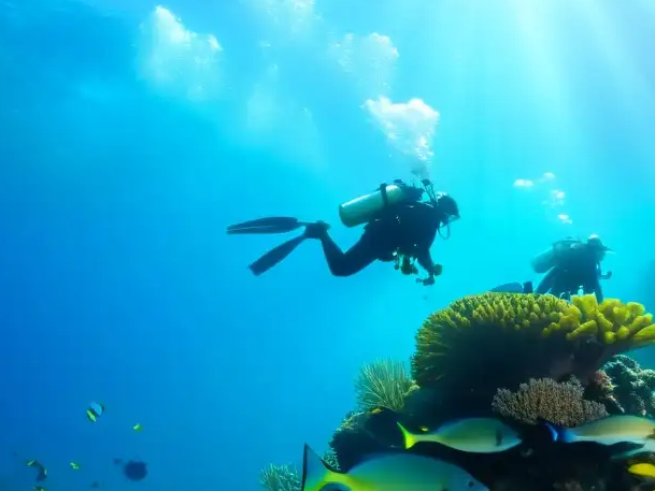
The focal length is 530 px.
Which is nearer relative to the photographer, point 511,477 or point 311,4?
point 511,477

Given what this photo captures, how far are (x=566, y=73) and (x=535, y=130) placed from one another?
23.2 feet

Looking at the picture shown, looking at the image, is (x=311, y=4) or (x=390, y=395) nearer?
(x=390, y=395)

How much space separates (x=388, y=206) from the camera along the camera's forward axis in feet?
26.1

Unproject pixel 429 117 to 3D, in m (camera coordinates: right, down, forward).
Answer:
(7.87, -9.85, 41.84)

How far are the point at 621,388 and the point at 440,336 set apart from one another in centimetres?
208

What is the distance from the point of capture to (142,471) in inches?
420

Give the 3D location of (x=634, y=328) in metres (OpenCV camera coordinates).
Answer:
(2.77, 0.75, 4.88)

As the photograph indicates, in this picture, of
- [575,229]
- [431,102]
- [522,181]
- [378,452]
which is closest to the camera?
[378,452]

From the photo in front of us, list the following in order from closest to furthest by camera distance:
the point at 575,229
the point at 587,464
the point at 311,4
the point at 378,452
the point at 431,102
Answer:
1. the point at 378,452
2. the point at 587,464
3. the point at 311,4
4. the point at 431,102
5. the point at 575,229

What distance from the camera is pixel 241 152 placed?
1844 inches

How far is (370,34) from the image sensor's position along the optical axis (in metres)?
34.4

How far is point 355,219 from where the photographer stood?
8.11m

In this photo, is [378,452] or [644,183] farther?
[644,183]

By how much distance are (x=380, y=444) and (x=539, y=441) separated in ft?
8.66

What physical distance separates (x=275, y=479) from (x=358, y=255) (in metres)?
6.22

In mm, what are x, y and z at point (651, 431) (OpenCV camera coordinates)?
(2063, 1189, 3426)

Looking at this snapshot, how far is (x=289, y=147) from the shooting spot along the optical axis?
1759 inches

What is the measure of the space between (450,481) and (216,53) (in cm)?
3702

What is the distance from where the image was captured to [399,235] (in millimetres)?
7946

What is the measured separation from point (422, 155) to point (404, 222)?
113 ft

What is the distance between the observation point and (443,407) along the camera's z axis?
5.48 metres

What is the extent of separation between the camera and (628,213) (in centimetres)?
5870
